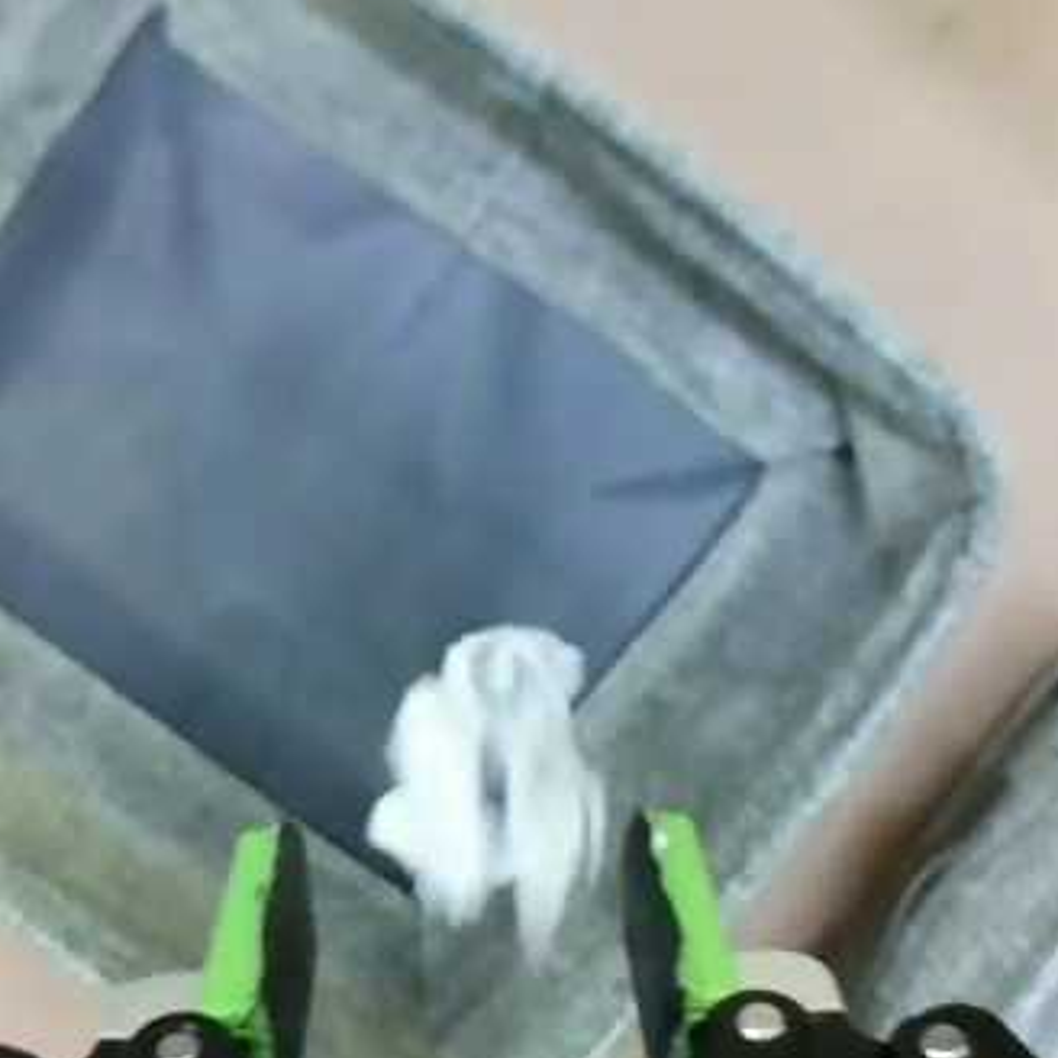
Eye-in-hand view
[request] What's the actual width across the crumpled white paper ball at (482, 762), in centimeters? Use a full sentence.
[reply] To grasp the crumpled white paper ball at (482, 762), the gripper must open about 6.2 centimeters.
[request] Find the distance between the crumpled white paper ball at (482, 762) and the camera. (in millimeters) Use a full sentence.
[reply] From the lens, the crumpled white paper ball at (482, 762) is about 298 millimeters away.
